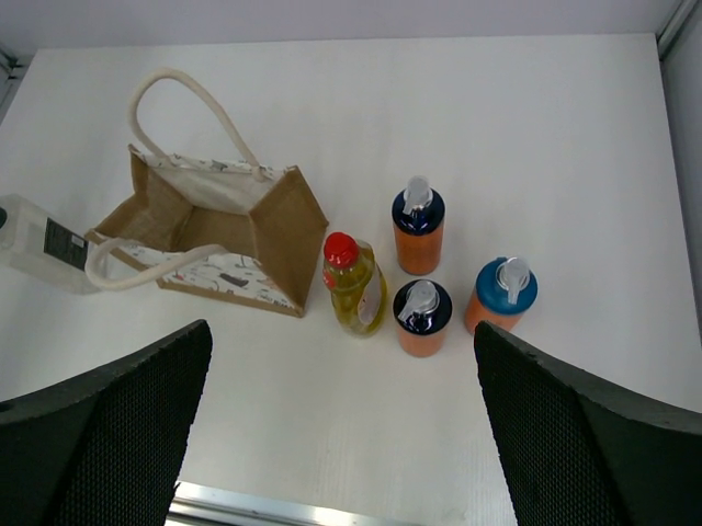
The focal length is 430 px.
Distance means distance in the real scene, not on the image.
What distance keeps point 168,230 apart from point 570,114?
588mm

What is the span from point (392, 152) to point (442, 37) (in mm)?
239

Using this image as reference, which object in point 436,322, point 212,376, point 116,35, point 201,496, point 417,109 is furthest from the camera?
point 116,35

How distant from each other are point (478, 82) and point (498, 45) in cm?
8.2

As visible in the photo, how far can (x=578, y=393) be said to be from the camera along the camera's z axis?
84mm

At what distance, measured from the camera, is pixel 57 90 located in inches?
31.27

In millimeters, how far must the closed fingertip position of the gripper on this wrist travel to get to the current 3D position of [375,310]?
342

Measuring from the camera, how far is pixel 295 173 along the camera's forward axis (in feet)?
1.534

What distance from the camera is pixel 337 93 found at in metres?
0.692

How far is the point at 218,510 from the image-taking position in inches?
19.43

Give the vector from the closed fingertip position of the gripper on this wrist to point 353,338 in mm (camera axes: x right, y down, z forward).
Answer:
(7, 70, 395)

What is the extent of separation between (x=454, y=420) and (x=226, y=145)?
1.728ft

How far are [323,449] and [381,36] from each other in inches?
25.47

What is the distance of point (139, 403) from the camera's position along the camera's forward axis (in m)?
0.097

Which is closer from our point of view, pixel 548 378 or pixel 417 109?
pixel 548 378

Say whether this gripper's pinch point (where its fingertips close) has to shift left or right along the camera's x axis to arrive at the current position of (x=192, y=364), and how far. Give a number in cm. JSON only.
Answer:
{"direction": "left", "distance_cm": 4.4}

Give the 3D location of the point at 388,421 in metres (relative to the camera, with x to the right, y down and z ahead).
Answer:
(0.045, 0.181, 0.503)

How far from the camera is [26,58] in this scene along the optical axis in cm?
86.6

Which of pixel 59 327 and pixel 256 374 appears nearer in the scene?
pixel 256 374

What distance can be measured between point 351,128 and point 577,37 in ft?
1.252

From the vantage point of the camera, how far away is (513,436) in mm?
112

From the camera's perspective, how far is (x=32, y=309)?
62.9 cm

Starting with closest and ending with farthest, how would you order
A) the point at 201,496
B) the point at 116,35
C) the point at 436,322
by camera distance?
the point at 436,322
the point at 201,496
the point at 116,35

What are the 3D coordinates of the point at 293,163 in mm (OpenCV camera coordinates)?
(-87, -157, 654)

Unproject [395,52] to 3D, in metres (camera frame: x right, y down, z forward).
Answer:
(0.074, -0.355, 0.706)

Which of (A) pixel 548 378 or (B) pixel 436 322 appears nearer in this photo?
(A) pixel 548 378

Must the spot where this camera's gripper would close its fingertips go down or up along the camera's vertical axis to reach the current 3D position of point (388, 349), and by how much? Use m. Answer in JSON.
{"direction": "down", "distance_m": 0.082}
